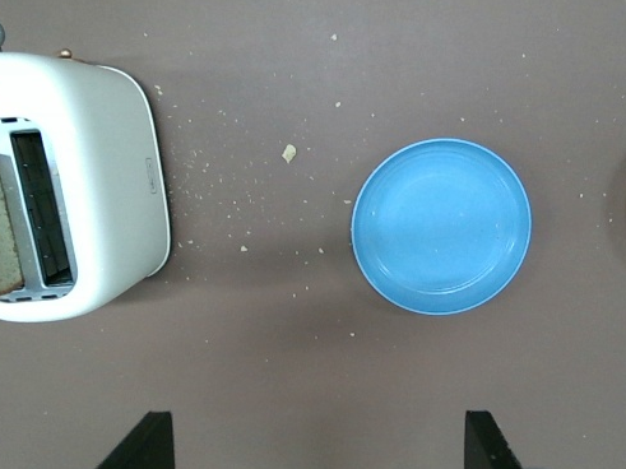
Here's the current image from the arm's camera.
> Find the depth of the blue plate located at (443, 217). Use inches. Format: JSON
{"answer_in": 22.1}
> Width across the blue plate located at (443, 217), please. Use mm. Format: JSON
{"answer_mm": 198}
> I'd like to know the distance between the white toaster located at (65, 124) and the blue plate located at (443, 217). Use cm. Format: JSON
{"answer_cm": 37.8}
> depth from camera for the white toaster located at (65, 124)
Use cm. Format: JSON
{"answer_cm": 38.7}
